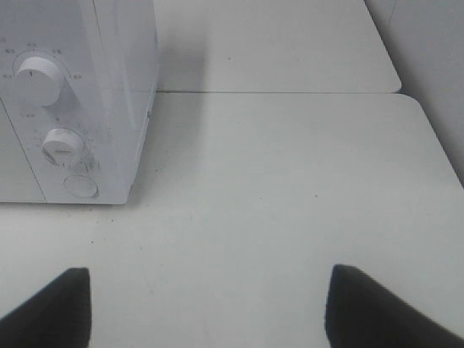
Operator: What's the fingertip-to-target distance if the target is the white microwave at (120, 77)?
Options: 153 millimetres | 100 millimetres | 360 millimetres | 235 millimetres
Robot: 360 millimetres
